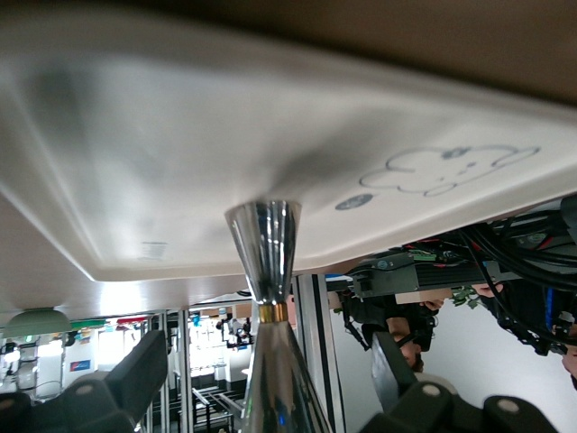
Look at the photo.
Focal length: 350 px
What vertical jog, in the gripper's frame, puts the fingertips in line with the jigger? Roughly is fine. 0.01 m down.
